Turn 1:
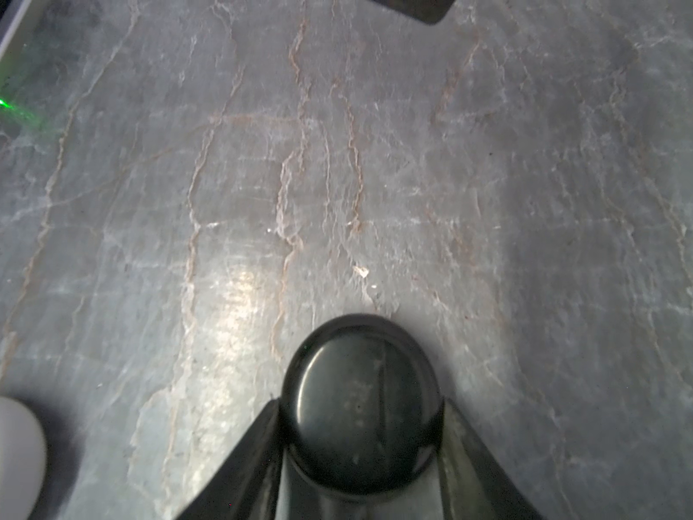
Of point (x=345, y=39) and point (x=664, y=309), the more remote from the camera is point (x=345, y=39).
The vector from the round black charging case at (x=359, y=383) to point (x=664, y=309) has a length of one hundred twelve millimetres.
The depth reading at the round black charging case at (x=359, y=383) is eighty-five millimetres.
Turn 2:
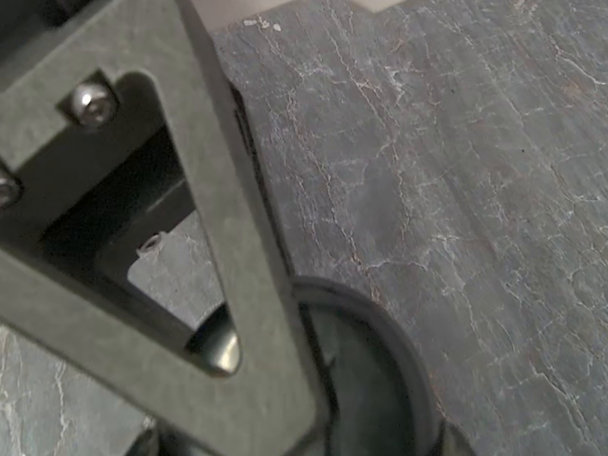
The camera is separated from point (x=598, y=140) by four hundred millimetres.
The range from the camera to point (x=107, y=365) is eighty-three millimetres.
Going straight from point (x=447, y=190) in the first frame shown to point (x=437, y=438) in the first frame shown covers eighty-four millimetres.
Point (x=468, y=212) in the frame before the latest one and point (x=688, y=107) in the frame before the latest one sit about one hundred nine millimetres from each other.
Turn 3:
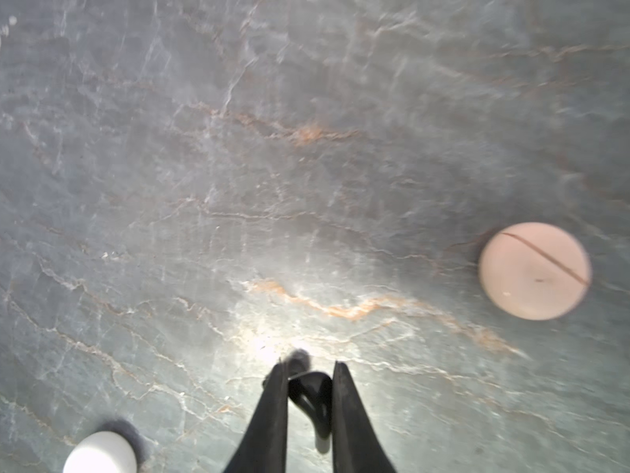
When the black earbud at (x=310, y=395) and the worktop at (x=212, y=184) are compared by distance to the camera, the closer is the black earbud.
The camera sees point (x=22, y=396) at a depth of two hundred nine millimetres.
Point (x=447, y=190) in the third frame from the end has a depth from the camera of one hundred nineteen millimetres.
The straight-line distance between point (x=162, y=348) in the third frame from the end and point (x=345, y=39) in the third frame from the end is one hundred fifty-three millimetres.
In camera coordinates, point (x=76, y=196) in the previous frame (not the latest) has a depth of ninety-seven millimetres.
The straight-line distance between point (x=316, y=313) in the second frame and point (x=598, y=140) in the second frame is three hundred ninety-four millimetres.
